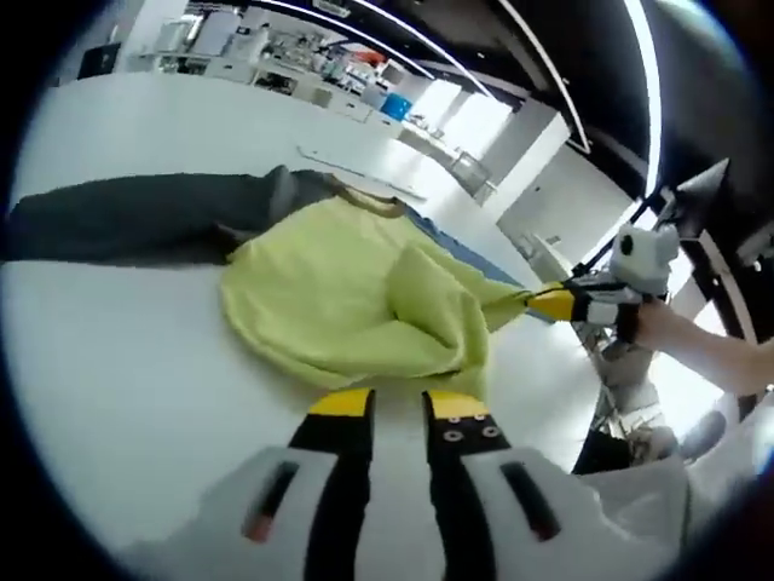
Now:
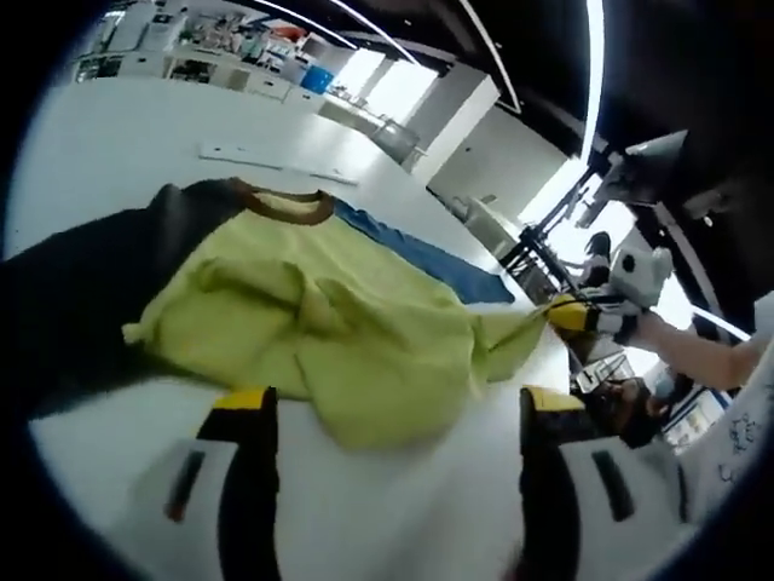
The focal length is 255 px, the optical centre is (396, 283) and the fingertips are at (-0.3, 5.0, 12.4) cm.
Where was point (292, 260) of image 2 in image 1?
[368, 238]
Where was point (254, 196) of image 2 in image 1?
[345, 189]
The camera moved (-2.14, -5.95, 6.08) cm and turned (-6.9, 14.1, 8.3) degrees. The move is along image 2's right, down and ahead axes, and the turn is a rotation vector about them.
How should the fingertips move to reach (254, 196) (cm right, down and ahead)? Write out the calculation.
Same point in image 1: (345, 189)
Lens distortion: too large to triangulate
Depth by eye ≈ 22.2 cm
Right of the camera ≈ -14.7 cm
Down from the camera ≈ -9.0 cm
From the fingertips = (right, down, depth) - fingertips = (-14.7, -9.0, 22.2) - (-0.3, 5.0, 12.4) = (-14.4, -14.0, 9.8) cm
Between the fingers? no
